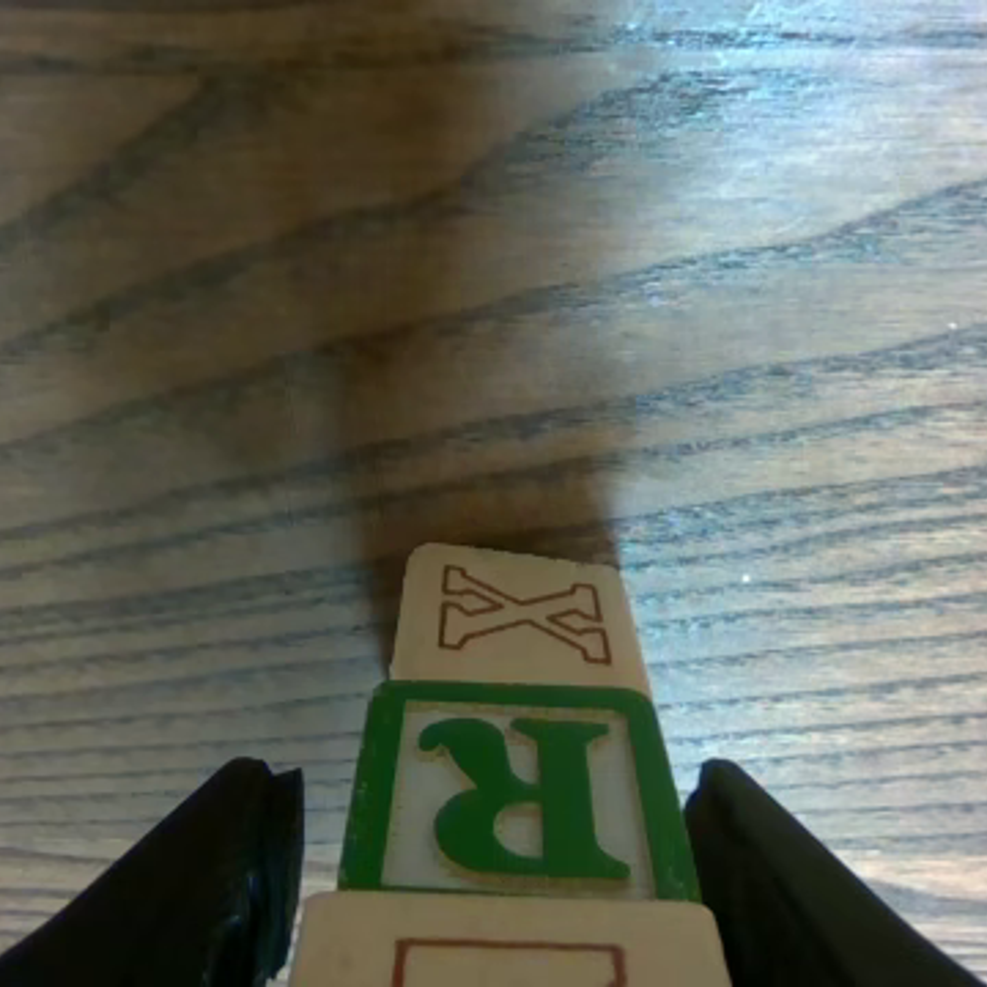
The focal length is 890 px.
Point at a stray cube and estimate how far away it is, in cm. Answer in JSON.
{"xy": [511, 618], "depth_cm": 10.8}
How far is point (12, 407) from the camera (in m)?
0.115
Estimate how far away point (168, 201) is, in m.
0.103
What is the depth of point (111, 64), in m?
0.096
